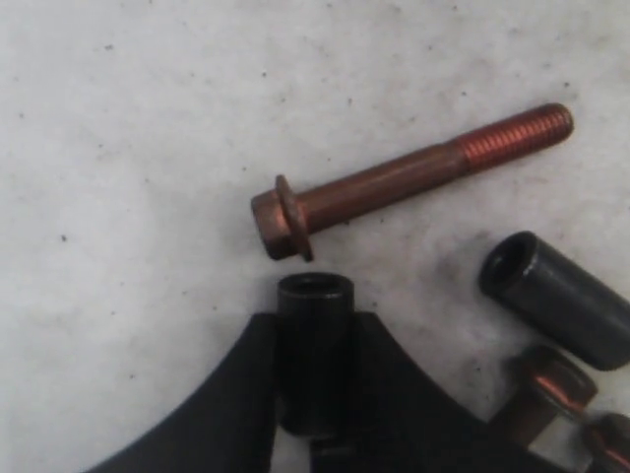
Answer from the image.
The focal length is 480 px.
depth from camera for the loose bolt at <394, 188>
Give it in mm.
The loose bolt at <394, 188> sits about 104 mm away.

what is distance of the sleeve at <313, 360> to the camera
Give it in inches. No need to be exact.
4 in.

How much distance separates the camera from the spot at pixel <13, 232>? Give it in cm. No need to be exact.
Looks like 11 cm.

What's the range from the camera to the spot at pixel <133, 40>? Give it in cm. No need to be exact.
Approximately 11 cm.

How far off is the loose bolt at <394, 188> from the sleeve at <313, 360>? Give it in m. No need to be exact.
Just about 0.04 m.

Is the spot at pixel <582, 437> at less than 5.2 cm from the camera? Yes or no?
no

